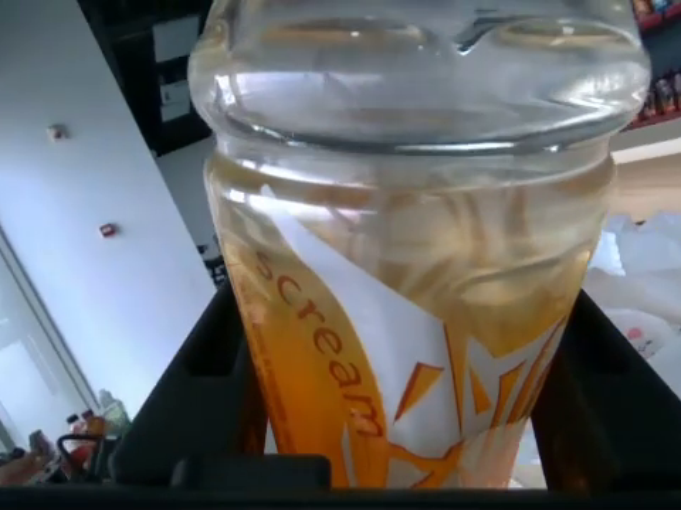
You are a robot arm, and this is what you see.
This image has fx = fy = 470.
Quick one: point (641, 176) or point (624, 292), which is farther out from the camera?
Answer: Point (641, 176)
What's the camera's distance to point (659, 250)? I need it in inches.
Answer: 15.7 in
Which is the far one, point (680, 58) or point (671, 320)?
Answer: Point (680, 58)
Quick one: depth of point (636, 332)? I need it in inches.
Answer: 17.6 in
